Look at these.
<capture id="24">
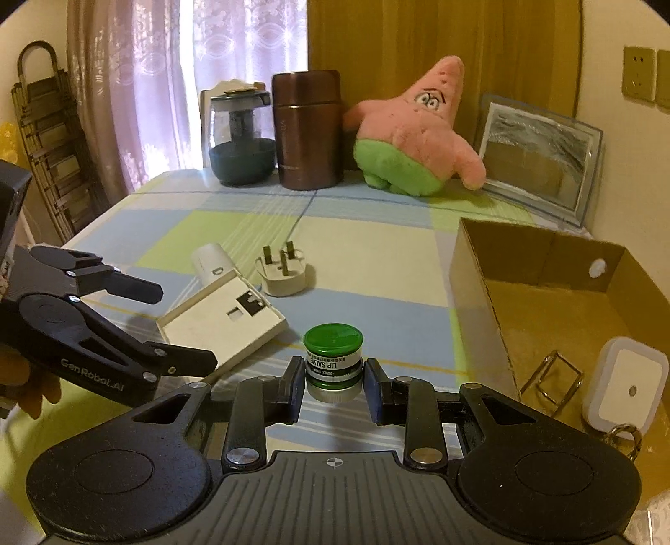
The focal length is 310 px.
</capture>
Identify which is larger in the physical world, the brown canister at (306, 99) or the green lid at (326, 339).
The brown canister.

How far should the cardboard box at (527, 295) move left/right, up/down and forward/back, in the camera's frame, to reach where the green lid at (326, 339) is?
0.195 meters to the left; 0.016 meters down; 0.131 meters back.

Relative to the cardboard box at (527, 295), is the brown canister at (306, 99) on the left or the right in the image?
Left.

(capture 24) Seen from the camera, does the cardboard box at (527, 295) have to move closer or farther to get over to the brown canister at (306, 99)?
Farther.

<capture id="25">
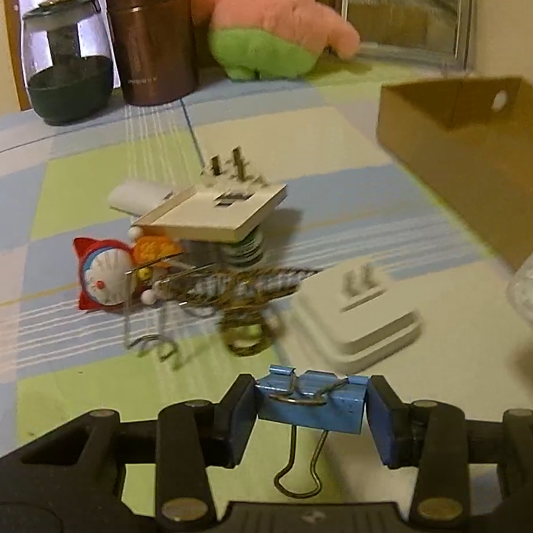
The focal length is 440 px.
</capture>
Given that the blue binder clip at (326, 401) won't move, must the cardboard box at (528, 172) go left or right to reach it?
Left.

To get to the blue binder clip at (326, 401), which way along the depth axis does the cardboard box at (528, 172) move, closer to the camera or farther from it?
Closer.

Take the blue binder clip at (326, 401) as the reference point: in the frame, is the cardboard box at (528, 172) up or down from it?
Up.

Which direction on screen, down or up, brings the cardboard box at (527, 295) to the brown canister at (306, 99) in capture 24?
Up.

